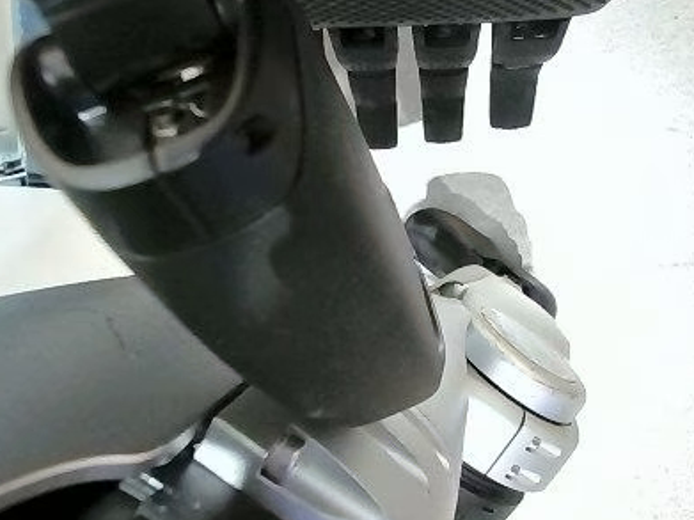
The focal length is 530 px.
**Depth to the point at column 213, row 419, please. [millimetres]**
126 mm.

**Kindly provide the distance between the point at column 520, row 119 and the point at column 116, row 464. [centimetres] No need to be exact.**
14 cm.

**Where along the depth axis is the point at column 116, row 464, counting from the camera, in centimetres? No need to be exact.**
11 cm.

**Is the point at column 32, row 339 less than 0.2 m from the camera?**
Yes.

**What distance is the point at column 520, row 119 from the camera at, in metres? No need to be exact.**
0.16 m.

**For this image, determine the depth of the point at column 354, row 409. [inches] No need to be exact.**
5 in.

